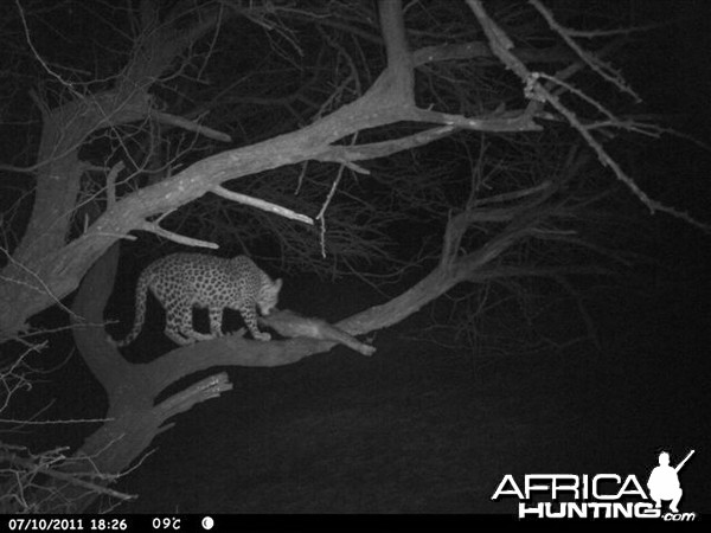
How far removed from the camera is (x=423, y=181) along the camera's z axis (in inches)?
298

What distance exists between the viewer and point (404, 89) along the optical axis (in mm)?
3086

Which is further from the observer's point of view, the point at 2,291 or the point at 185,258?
the point at 185,258

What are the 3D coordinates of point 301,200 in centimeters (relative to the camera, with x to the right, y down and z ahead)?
(-44, -53, 678)

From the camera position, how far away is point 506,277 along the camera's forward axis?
22.8 feet

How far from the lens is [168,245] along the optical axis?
9.79 m

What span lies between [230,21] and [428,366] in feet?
17.3

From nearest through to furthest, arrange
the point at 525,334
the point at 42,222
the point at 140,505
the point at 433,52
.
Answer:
the point at 433,52
the point at 42,222
the point at 140,505
the point at 525,334

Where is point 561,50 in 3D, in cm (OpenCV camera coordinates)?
(115, -121, 469)

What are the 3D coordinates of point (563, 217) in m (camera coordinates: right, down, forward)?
(1.60, -0.38, 6.45)

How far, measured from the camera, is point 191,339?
852cm

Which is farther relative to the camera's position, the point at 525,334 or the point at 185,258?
the point at 525,334

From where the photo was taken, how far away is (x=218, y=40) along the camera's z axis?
668 centimetres

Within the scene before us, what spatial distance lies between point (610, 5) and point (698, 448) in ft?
12.8

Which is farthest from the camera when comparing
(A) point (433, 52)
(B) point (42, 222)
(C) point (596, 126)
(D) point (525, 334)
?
(D) point (525, 334)

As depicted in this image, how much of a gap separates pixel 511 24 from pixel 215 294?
447 centimetres

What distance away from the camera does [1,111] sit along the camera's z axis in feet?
19.1

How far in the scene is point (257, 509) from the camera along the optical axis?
6789 mm

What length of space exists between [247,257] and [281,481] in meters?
2.74

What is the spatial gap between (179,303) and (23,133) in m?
2.40

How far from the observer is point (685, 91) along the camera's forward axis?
5.25m

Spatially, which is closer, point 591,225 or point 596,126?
point 596,126

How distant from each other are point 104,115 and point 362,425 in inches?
205
